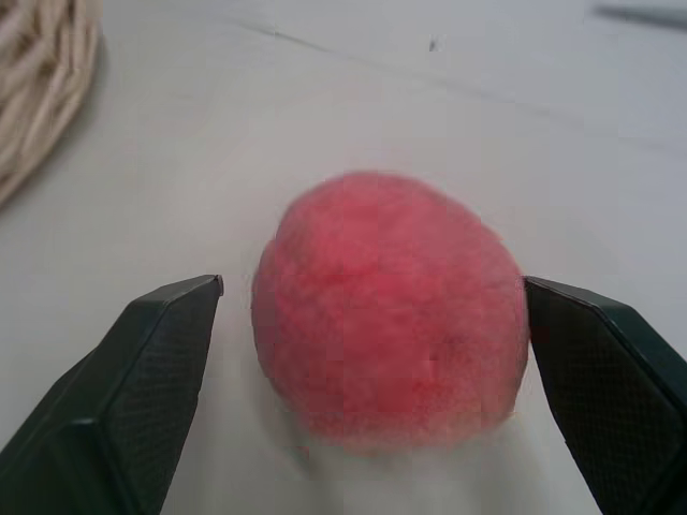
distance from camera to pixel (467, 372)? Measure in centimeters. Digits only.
7.6
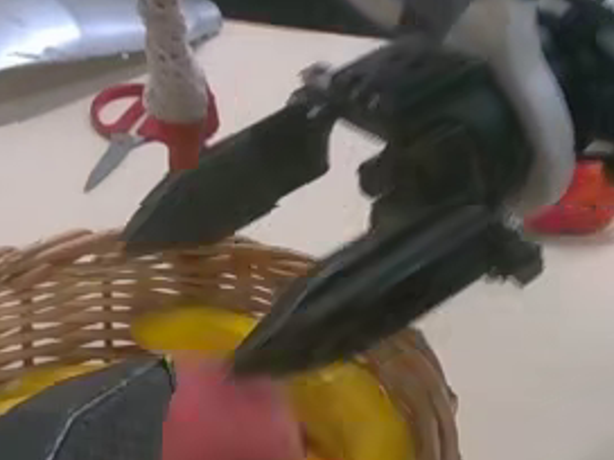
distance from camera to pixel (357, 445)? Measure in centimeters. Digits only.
25.8
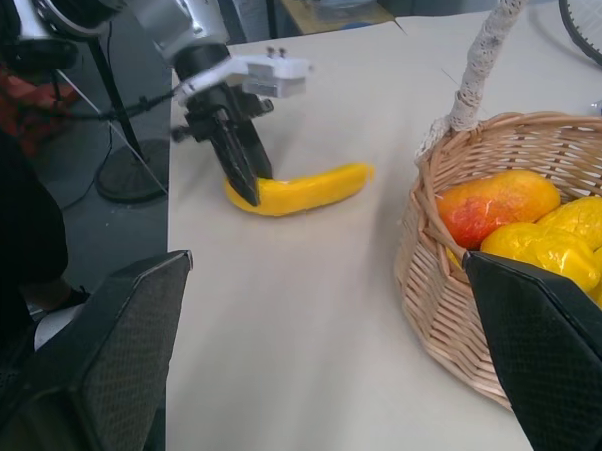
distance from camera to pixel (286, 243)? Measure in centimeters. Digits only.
36.1
